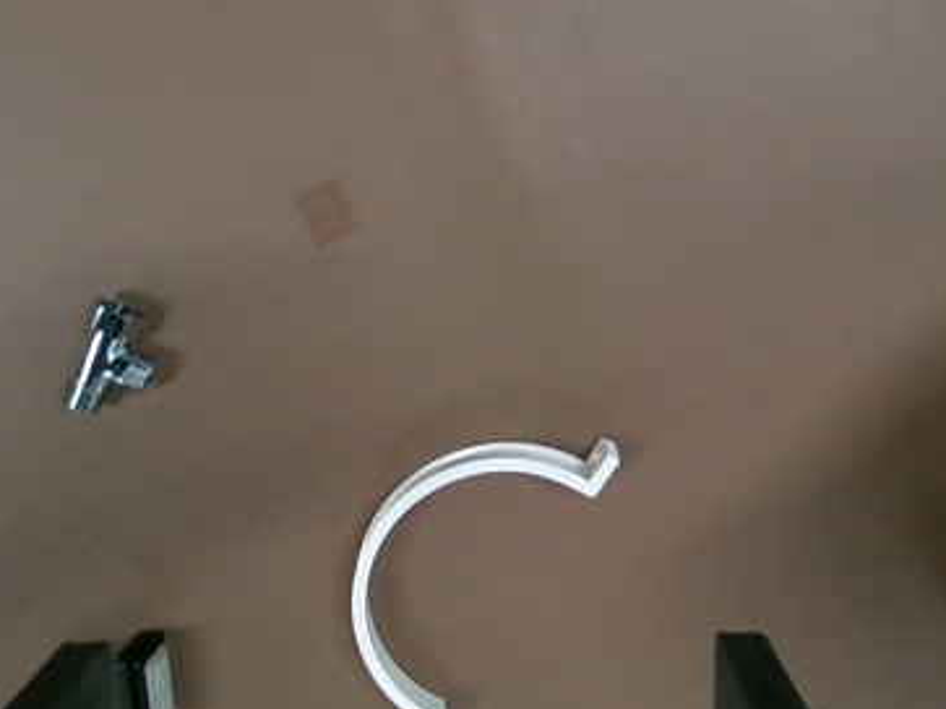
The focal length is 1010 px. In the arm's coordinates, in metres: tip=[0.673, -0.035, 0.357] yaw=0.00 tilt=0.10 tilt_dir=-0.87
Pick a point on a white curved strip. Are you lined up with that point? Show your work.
White curved strip: pixel (504, 457)
Going straight down, the gripper lands at: (419, 281)
Offset right in the image ≈ 0.042 m
Offset up in the image ≈ -0.092 m
Image right, in the arm's axes = (cos(yaw), sin(yaw)) = (cos(0.00), sin(0.00)) = (1.000, 0.000)
Image up, in the arm's axes = (-sin(yaw), cos(yaw)) = (0.000, 1.000)
Move = offset right × image right + offset up × image up = 0.042 × (1.000, 0.000) + (-0.092) × (0.000, 1.000) = (0.042, -0.092) m
New position = tip + move = (0.673, -0.035) + (0.042, -0.092) = (0.715, -0.127) m
Length of the move = √(0.042² + (-0.092)²) = 0.101 m
Lined up (within 0.02 m)? 0.101 ≥ 0.02, so no
